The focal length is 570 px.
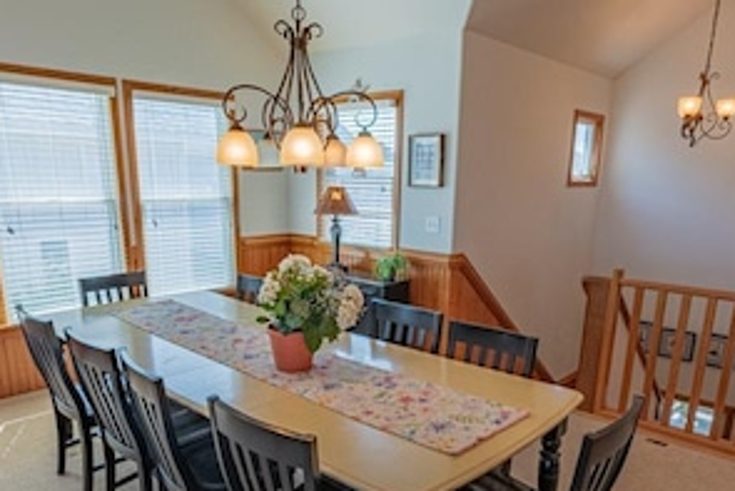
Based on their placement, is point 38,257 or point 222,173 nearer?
point 38,257

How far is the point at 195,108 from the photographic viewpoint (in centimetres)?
481

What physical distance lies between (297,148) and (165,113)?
2.69m

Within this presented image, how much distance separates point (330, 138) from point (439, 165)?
1.87 meters

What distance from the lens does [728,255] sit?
5.49m

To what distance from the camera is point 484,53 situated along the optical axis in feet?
14.1

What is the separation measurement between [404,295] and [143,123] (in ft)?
7.74

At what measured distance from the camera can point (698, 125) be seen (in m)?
5.57

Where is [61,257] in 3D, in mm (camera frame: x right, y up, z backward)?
(-2189, -128, -4167)

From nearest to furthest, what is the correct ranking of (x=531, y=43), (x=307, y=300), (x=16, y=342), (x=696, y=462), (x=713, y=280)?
(x=307, y=300) → (x=696, y=462) → (x=16, y=342) → (x=531, y=43) → (x=713, y=280)

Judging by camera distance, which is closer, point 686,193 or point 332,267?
point 332,267

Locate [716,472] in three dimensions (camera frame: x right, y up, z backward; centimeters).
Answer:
(192, -126, -298)

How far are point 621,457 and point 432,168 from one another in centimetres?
295

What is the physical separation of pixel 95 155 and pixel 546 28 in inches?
134

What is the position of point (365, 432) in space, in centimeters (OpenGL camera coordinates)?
(-1, -60, -176)

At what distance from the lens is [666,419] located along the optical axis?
11.1 ft

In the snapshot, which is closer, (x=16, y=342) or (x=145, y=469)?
(x=145, y=469)

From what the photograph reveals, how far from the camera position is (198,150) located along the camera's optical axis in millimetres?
4875

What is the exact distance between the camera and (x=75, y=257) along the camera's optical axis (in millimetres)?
4245

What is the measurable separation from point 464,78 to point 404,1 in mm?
634

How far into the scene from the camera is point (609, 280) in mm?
3560

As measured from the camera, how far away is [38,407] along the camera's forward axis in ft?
12.3

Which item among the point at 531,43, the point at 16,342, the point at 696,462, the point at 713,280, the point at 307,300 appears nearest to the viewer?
the point at 307,300
